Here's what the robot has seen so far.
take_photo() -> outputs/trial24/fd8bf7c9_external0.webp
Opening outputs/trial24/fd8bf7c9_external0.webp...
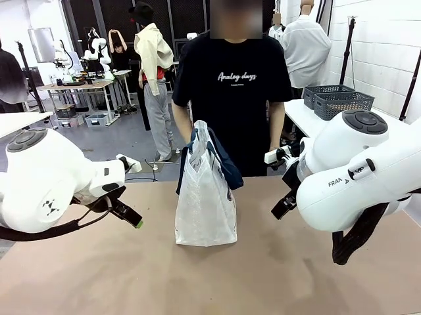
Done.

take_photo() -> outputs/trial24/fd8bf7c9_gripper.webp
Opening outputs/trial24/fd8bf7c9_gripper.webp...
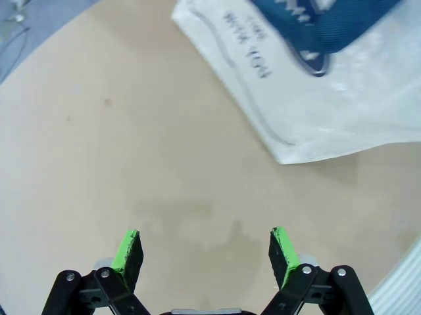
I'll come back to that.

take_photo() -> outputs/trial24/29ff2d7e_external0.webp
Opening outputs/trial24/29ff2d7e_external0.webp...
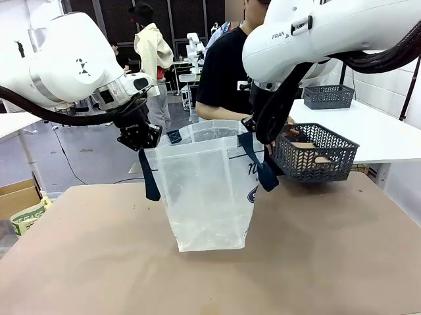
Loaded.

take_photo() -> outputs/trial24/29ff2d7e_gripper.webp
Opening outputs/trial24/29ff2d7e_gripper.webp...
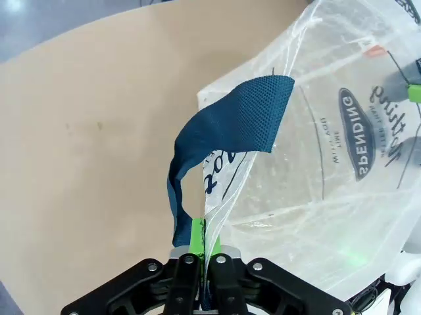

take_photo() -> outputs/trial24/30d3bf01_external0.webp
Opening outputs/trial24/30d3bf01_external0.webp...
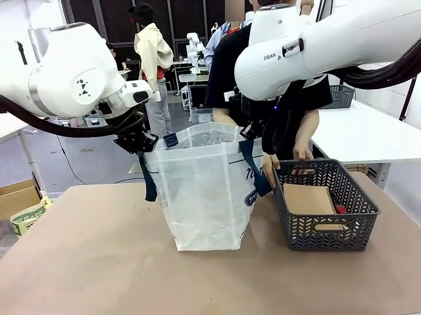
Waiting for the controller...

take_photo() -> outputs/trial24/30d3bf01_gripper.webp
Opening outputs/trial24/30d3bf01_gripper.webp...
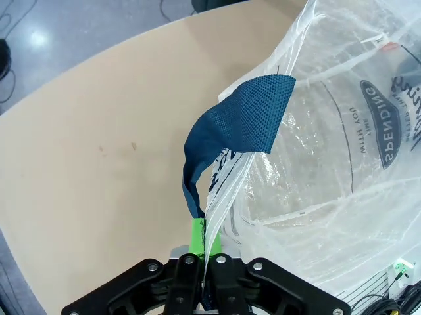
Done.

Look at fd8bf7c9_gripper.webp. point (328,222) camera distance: 251mm.
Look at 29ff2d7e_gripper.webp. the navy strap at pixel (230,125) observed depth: 119mm.
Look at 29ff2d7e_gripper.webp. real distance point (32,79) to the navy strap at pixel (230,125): 410mm.
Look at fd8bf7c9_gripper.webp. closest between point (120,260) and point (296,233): Point (120,260).
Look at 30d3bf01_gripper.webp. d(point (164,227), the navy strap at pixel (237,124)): 322mm.
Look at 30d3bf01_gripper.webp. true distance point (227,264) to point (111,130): 356mm.
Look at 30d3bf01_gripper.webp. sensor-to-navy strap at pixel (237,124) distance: 112mm.
